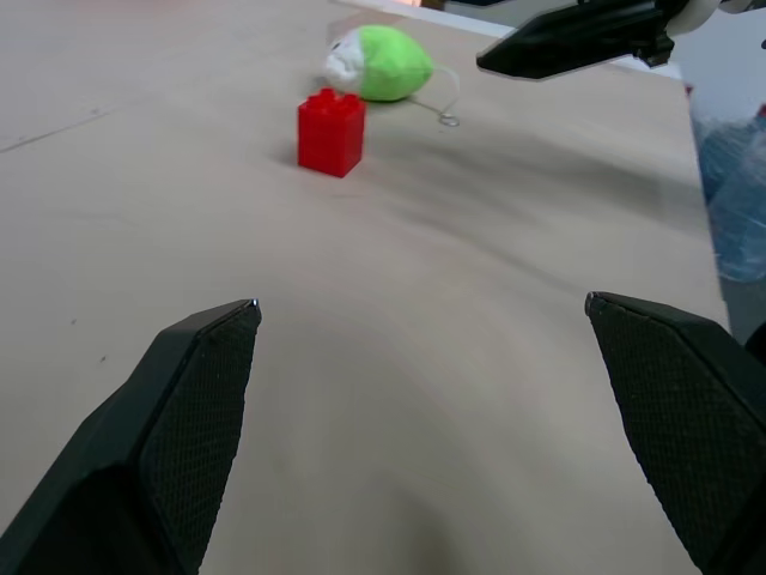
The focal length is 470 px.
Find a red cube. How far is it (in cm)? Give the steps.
Location: (330, 119)
Opposite edges: (331, 89), (331, 174)
Span in pixels = 174 - 89 = 85 px
Actual span ≈ 4.9 cm
Distance from the camera = focal length · actual span / span in pixels = 470 · 4.9 / 85 = 27.1 cm
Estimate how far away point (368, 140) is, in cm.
32.5
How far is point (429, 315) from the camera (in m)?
0.204
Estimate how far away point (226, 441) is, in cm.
8.0
